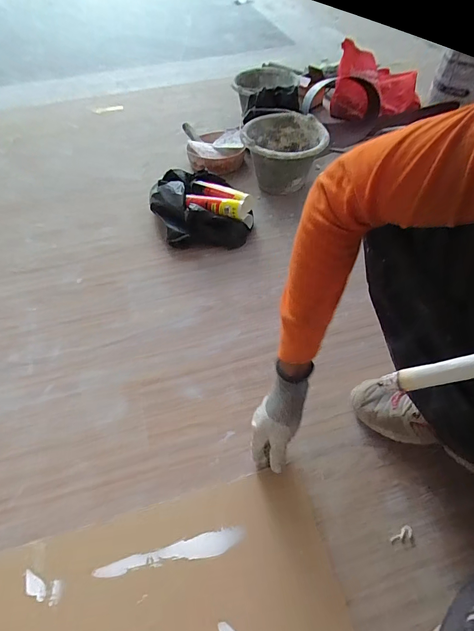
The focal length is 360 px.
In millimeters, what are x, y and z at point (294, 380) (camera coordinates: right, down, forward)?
(82, 94, 524)

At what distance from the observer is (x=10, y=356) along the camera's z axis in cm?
82.6

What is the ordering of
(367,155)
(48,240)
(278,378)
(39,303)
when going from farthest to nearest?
(48,240), (39,303), (278,378), (367,155)

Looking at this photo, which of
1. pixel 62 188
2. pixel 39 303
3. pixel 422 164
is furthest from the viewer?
pixel 62 188

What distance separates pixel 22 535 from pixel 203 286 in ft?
1.990

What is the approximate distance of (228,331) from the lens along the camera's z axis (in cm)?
83.5

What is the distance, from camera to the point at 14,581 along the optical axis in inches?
21.96

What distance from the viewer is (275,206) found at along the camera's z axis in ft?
3.734

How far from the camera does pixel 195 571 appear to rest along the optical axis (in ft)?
1.821

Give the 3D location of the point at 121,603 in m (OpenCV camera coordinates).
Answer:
(-0.171, 0.424, 0.537)

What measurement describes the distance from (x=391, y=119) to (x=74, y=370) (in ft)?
4.472

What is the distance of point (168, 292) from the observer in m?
0.928

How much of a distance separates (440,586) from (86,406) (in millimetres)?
678

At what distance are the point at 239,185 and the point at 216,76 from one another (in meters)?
1.262

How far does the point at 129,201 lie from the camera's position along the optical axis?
116.4 cm

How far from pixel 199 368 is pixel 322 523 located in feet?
1.204

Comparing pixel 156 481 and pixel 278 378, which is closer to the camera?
pixel 278 378

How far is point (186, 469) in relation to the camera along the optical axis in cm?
65.6

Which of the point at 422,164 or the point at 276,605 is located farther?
the point at 276,605

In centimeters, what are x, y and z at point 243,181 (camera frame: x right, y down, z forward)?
(2.0, -44.1, 120.2)

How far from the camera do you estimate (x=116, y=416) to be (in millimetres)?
725

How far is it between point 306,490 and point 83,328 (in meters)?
0.606
